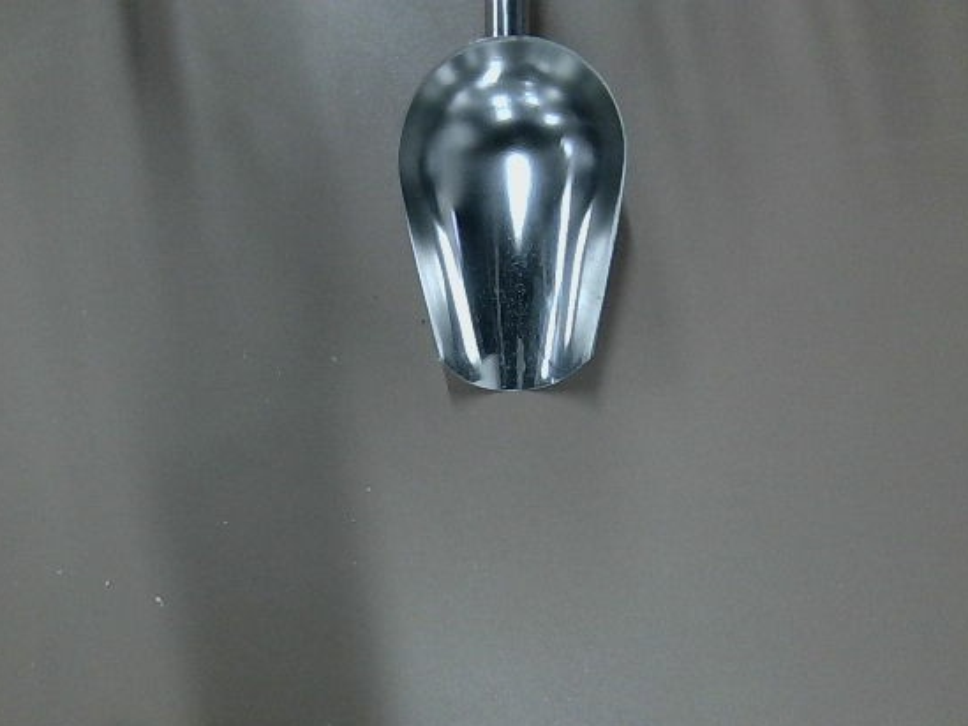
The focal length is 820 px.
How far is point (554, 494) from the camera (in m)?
0.38
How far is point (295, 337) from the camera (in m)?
0.39
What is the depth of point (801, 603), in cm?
36.9
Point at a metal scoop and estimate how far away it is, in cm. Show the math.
Pixel: (515, 228)
Endpoints: (402, 195), (623, 195)
Span in the image = 623 - 402 = 221 px
Actual span ≈ 9.4 cm
Distance = focal length * actual span / span in the image = 820 * 9.4 / 221 = 34.9 cm
